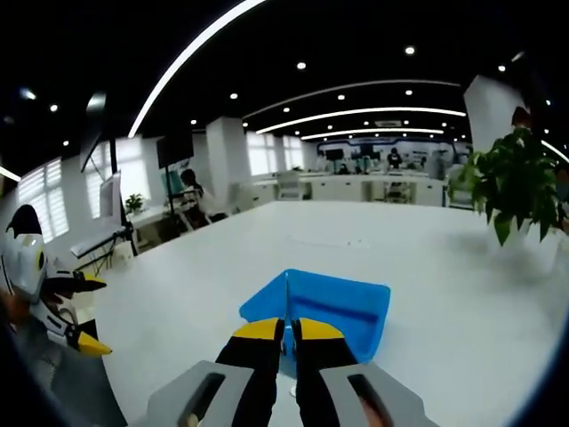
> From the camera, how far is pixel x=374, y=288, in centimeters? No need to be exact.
22 cm.
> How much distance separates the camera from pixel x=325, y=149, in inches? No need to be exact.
207 in.
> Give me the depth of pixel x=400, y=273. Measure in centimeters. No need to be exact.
32 cm.
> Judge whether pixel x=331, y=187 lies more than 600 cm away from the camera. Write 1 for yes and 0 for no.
0
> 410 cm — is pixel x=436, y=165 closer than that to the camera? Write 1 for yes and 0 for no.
1
